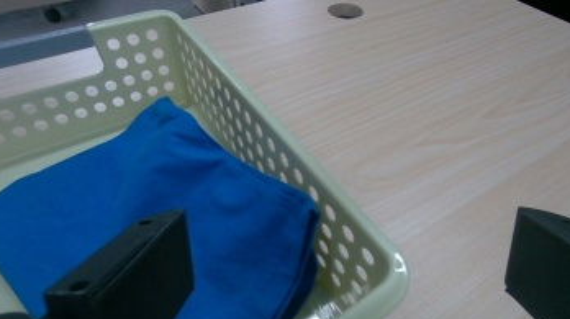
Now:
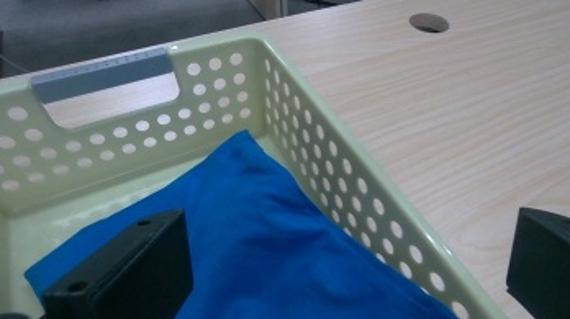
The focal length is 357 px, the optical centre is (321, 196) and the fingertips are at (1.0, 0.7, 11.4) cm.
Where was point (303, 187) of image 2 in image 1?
[221, 143]
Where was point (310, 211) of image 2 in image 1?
[211, 146]
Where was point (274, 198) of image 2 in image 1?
[178, 136]
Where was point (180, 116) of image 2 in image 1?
[107, 88]
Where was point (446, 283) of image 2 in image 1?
[303, 176]
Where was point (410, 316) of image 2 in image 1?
[281, 207]
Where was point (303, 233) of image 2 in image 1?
[205, 162]
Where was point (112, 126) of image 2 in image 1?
[42, 97]
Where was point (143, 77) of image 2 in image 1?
[65, 51]
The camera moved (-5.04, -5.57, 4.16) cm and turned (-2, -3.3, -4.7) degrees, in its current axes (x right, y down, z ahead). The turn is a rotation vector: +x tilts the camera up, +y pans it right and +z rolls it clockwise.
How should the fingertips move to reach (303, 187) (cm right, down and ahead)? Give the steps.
In image 1: (221, 143)
Lens distortion: small
Without the rotation = (221, 143) rotated by (2, 3.3, 4.7) degrees = (247, 124)
Disparity in y = 124 - 187 = -63 px
Pixels from centre = 124 - 196 = -72 px
Depth = (focal length * move down - pixels from centre * move ahead) / disparity = (357 * (-5.57) - (-72) * 4.16) / (-63) = (-1988.49 - (-299.52)) / (-63) = -1688.97 / (-63) = 26.8 cm
Right of the camera = (x - centre x) * depth / focal length = (303 - 321) * 26.8 / 357 = -1.4 cm
Down from the camera = (y - centre y) * depth / focal length = (187 - 196) * 26.8 / 357 = -0.7 cm
Offset = (right, down, depth) - fingertips = (-1.4, -0.7, 26.8) - (1.0, 0.7, 11.4) = (-2.4, -1.4, 15.4) cm
Would the fingertips close on that exact spot? no
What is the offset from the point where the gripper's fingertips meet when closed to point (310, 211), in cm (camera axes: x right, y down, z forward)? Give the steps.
In image 1: (211, 146)
Lens distortion: small
Without the rotation = (211, 146) rotated by (2, 3.3, 4.7) degrees = (237, 126)
Disparity in y = 126 - 211 = -85 px
Pixels from centre = 126 - 196 = -70 px
Depth = (focal length * move down - pixels from centre * move ahead) / disparity = (357 * (-5.57) - (-70) * 4.16) / (-85) = (-1988.49 - (-291.2)) / (-85) = -1697.29 / (-85) = 20.0 cm
Right of the camera = (x - centre x) * depth / focal length = (310 - 321) * 20.0 / 357 = -0.6 cm
Down from the camera = (y - centre y) * depth / focal length = (211 - 196) * 20.0 / 357 = 0.8 cm
Offset = (right, down, depth) - fingertips = (-0.6, 0.8, 20.0) - (1.0, 0.7, 11.4) = (-1.6, 0.1, 8.6) cm
Would the fingertips close on that exact spot? no
